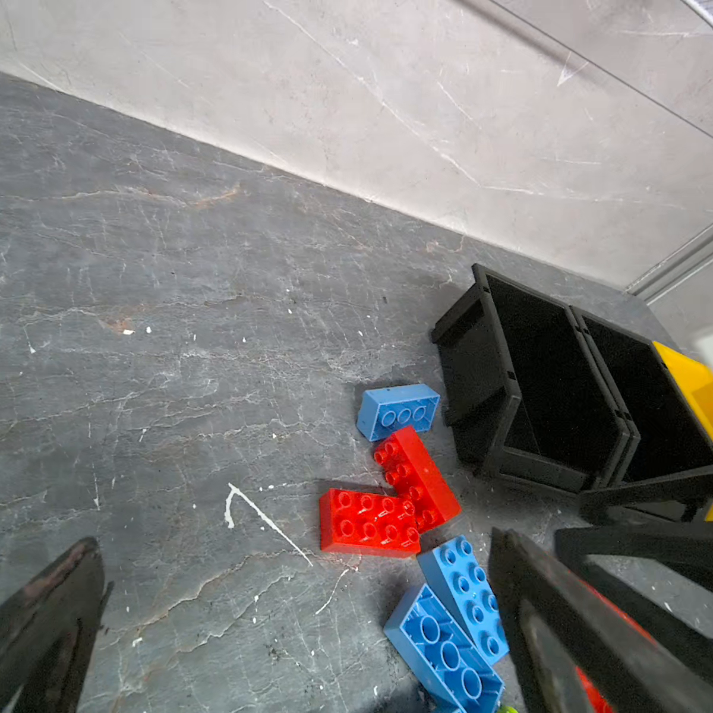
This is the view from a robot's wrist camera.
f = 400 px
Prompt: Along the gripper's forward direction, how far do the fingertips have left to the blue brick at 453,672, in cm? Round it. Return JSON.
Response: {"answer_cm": 6}

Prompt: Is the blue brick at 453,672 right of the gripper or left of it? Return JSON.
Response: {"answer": "right"}

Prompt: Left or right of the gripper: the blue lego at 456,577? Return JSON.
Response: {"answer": "right"}

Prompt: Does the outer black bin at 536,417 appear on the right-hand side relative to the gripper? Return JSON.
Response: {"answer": true}

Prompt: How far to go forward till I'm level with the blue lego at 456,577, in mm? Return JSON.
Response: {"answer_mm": 105}

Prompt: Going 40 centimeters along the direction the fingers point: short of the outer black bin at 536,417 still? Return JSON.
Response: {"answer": false}

